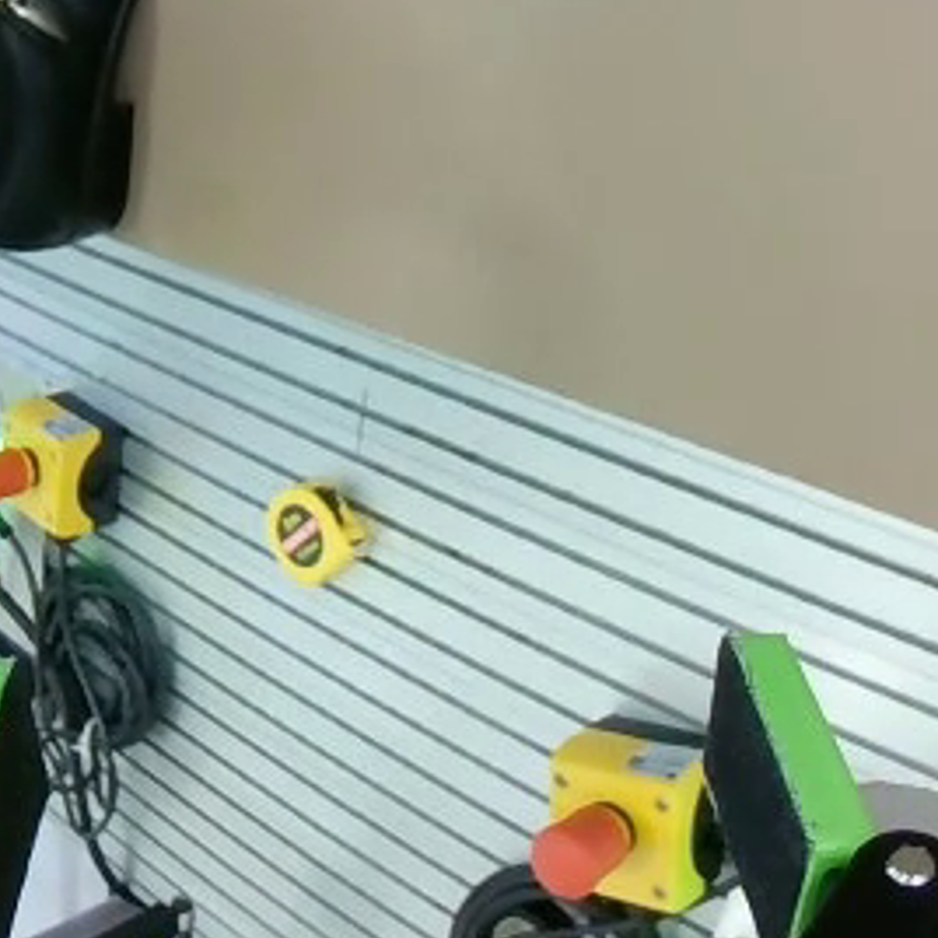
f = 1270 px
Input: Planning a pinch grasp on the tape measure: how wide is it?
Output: 5.9 cm.
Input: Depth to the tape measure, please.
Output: 74.4 cm.
